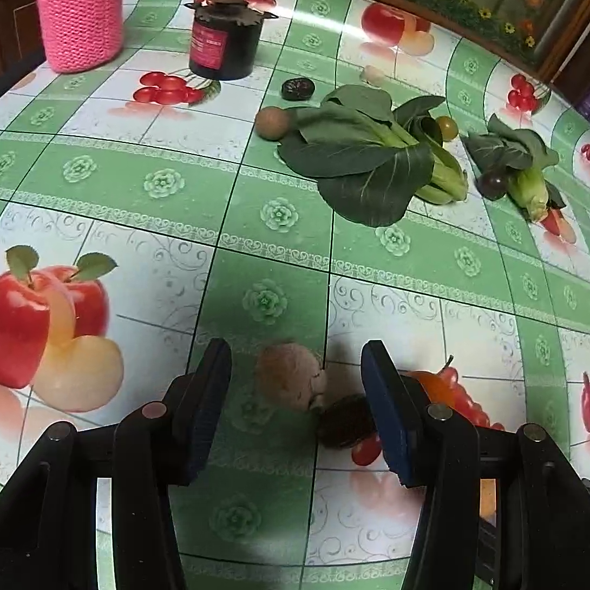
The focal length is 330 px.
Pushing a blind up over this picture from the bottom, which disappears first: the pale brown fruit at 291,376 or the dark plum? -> The pale brown fruit.
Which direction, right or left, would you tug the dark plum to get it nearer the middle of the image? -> Left.
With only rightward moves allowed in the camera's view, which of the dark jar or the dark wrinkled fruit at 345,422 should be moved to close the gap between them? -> The dark jar.
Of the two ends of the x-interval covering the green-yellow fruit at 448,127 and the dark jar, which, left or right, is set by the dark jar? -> Left.
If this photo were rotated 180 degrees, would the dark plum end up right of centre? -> No.
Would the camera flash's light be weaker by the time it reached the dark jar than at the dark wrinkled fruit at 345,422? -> Yes.
